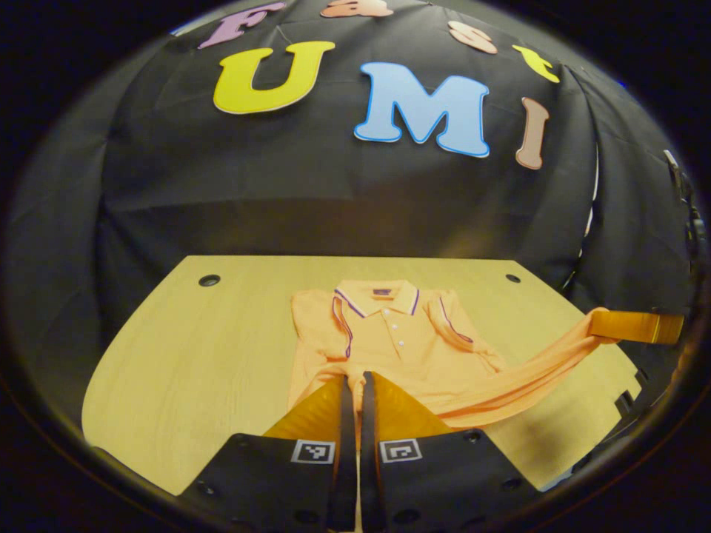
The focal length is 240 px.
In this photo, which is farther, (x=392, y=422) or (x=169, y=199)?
(x=169, y=199)

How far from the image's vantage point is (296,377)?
282 millimetres

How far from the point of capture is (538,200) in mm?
555

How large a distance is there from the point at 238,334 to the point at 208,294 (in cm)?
16.2

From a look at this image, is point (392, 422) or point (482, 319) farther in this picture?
point (482, 319)

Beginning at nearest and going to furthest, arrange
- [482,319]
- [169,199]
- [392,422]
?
1. [392,422]
2. [482,319]
3. [169,199]

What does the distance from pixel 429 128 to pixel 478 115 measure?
0.599 ft

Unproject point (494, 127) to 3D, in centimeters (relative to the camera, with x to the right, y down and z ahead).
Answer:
(40.8, -47.1, 49.4)

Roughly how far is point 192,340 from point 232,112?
24.37 inches

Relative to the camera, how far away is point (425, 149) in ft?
1.752

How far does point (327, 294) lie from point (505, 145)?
0.692 m

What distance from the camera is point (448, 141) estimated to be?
52.1cm

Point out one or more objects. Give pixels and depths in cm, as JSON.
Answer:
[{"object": "orange polo shirt", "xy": [393, 333], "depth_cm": 38.2}, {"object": "collar", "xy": [377, 296], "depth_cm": 47.6}, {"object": "desk", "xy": [193, 370], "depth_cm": 25.9}]

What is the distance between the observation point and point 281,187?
0.550 metres

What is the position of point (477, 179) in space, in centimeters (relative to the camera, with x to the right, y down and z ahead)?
(35.5, -29.1, 58.5)

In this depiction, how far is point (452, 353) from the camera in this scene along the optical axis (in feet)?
1.103

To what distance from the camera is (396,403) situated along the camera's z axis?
0.329ft

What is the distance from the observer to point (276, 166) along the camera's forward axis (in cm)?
52.3
